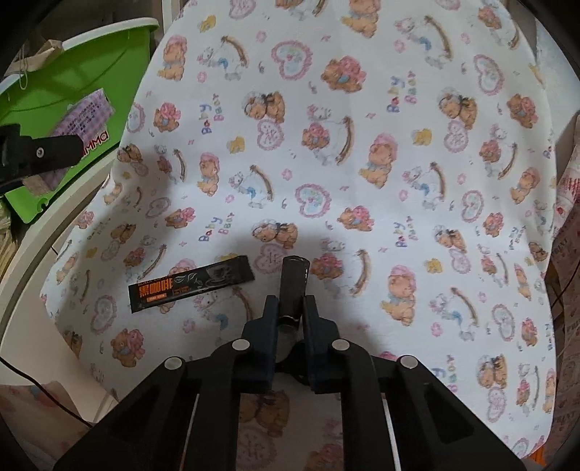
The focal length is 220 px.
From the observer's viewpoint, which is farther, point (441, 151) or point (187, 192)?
point (187, 192)

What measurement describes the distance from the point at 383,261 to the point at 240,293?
10.9cm

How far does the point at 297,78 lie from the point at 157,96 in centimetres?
13.3

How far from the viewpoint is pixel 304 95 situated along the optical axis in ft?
0.493

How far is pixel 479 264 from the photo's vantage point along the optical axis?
155mm

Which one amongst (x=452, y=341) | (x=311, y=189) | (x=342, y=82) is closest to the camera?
(x=452, y=341)

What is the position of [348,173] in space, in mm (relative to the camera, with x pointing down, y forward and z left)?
(-62, 183, -51)

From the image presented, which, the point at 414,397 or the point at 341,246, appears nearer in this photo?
the point at 414,397

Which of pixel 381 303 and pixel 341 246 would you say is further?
pixel 341 246

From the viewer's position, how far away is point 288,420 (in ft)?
0.302

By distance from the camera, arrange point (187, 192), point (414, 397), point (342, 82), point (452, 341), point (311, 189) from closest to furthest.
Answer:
point (414, 397), point (452, 341), point (342, 82), point (311, 189), point (187, 192)

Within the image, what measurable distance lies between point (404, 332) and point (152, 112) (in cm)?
28.6

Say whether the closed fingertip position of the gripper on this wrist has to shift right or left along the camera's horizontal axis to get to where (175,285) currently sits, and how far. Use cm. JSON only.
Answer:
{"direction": "left", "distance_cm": 8.3}

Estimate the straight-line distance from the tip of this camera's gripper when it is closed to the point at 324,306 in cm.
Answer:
2.4

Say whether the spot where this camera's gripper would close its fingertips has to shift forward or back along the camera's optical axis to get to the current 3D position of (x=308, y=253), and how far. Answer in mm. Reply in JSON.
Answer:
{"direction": "forward", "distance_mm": 41}

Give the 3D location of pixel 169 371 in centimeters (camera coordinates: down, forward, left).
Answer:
(4.1, 5.5, 3.9)

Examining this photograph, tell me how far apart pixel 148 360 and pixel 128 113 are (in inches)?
18.70

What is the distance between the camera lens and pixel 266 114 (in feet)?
0.553

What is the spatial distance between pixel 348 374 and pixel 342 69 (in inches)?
7.38

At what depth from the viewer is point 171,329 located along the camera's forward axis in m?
0.127

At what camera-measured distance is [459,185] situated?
6.30 inches

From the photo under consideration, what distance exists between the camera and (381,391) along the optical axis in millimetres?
61

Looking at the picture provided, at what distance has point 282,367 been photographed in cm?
11.2

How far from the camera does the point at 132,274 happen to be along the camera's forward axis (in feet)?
0.511

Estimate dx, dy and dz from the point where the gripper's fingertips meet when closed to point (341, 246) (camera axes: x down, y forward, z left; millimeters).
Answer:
(-35, 44, -39)

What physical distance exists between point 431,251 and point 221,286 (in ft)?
0.574

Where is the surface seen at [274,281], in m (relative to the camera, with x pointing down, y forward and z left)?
(0.026, 0.154, 0.011)
